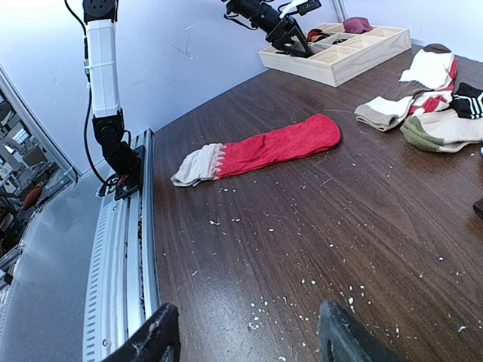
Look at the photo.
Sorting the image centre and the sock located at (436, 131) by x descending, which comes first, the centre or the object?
The object.
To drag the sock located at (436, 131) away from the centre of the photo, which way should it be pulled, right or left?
Right.
